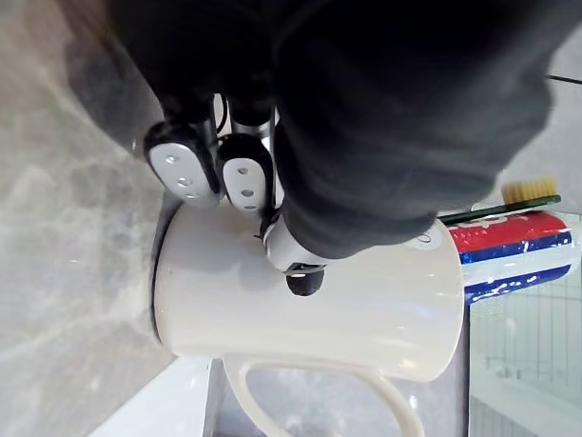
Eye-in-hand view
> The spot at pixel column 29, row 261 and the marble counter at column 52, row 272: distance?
9 mm
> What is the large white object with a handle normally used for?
Drinking hot beverages
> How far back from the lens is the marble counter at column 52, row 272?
86 mm
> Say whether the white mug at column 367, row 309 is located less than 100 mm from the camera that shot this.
no
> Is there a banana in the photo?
No, there isn't one.
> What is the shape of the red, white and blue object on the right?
Cylinder
